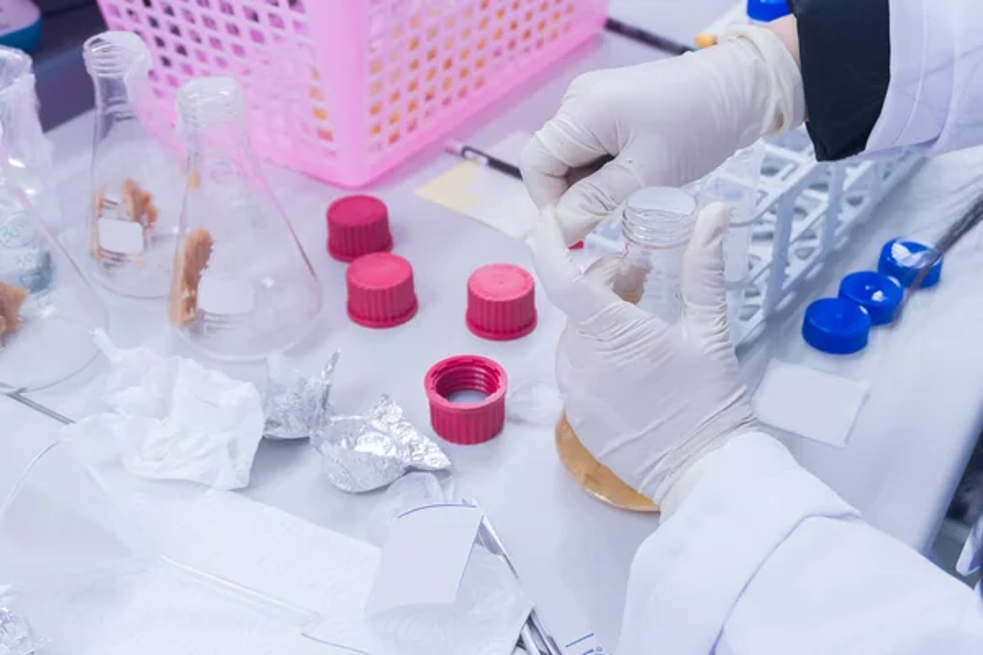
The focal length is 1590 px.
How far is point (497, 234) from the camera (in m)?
1.044
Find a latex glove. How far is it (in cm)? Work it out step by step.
Pixel: (647, 361)
Endpoints: (549, 210), (677, 478)
Span in the image = sqrt((677 - 549)**2 + (478 - 210)**2) = 297 px
True span ~ 15.0 cm
Depth = focal length * true span / span in the image = 1590 * 15.0 / 297 = 80.3 cm
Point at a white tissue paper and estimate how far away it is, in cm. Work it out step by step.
Pixel: (177, 418)
Endpoints: (105, 390), (254, 451)
Span in the image = sqrt((254 - 105)**2 + (451 - 390)**2) = 161 px
True span ~ 8.7 cm
Depth = focal length * true span / span in the image = 1590 * 8.7 / 161 = 85.9 cm
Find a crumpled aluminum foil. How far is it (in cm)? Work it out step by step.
Pixel: (375, 449)
Endpoints: (315, 447), (439, 447)
Span in the image = 439 - 315 = 124 px
True span ~ 6.7 cm
Depth = focal length * true span / span in the image = 1590 * 6.7 / 124 = 85.9 cm
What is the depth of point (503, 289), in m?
0.955
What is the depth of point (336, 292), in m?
0.999
